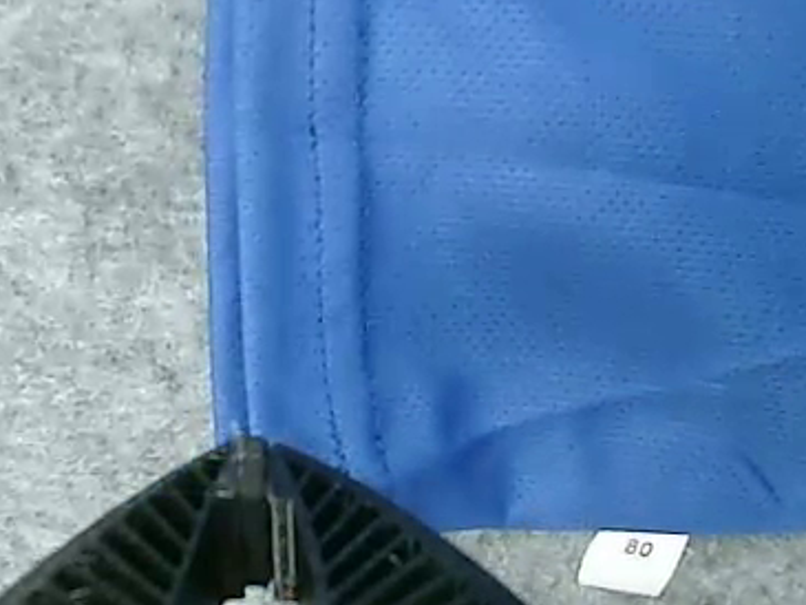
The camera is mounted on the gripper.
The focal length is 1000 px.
Question: Sweeping upward from the bottom border of the picture, would the hem be reached after the small white tag at (637, 559)?
Answer: yes

Question: Suppose the hem is moved to where the small white tag at (637, 559) now sits. Which way does it go in the image, right or left?
Answer: right

Question: In pixel coordinates, is x of the hem minus x of the small white tag at (637, 559) negative or positive?
Answer: negative

